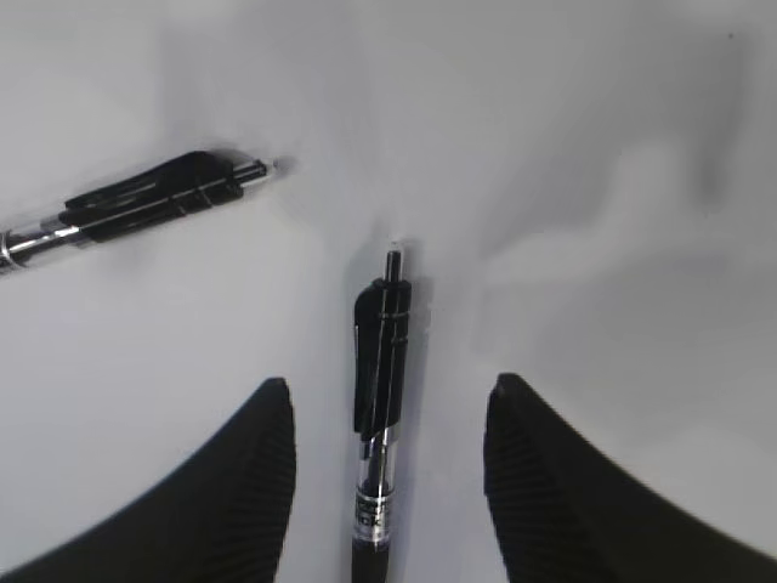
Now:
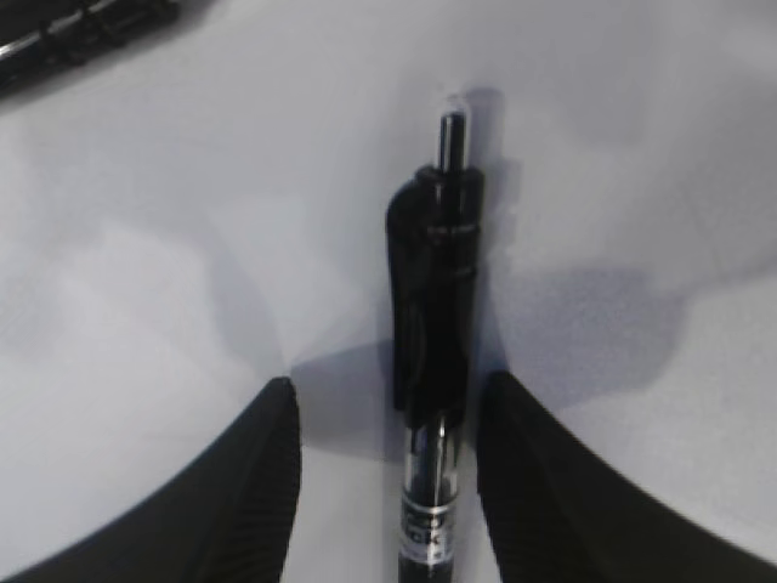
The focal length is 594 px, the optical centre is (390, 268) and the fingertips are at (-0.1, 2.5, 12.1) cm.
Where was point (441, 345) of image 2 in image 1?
[384, 383]
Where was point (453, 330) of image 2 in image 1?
[392, 374]
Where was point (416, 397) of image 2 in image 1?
[367, 423]
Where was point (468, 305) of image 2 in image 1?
[401, 360]
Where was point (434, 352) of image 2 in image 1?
[380, 388]
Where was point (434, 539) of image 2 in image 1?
[377, 522]
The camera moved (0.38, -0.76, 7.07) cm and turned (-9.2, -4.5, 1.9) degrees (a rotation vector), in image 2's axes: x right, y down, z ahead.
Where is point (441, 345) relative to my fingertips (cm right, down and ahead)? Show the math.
Same point in image 1: (384, 383)
Lens distortion: small
Corrected for the turn = (384, 383) rotated by (9.2, 4.5, -1.9) degrees = (433, 286)
Shift in y = 286 − 345 = -59 px
Pixels from centre = 286 − 268 = 18 px
Depth = (focal length × move down − pixels from centre × move ahead) / shift = (594 × (-0.76) − 18 × 7.07) / (-59) = (-451.44 − 127.26) / (-59) = -578.7 / (-59) = 9.8 cm
Right of the camera = (x − centre x) × depth / focal length = (441 − 390) × 9.8 / 594 = 0.8 cm
Down from the camera = (y − centre y) × depth / focal length = (345 − 268) × 9.8 / 594 = 1.3 cm
From the fingertips = (right, down, depth) − fingertips = (0.8, 1.3, 9.8) − (-0.1, 2.5, 12.1) = (0.9, -1.2, -2.3) cm
Would the fingertips close on that exact spot? no
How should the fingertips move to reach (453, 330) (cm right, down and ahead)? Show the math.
Same point in image 1: (392, 374)
Lens distortion: small
Corrected for the turn = (392, 374) rotated by (9.2, 4.5, -1.9) degrees = (440, 277)
Shift in y = 277 − 330 = -53 px
Pixels from centre = 277 − 268 = 9 px
Depth = (focal length × move down − pixels from centre × move ahead) / shift = (594 × (-0.76) − 9 × 7.07) / (-53) = (-451.44 − 63.63) / (-53) = -515.07 / (-53) = 9.7 cm
Right of the camera = (x − centre x) × depth / focal length = (453 − 390) × 9.7 / 594 = 1.0 cm
Down from the camera = (y − centre y) × depth / focal length = (330 − 268) × 9.7 / 594 = 1.0 cm
From the fingertips = (right, down, depth) − fingertips = (1.0, 1.0, 9.7) − (-0.1, 2.5, 12.1) = (1.1, -1.5, -2.4) cm
Would the fingertips close on that exact spot? no
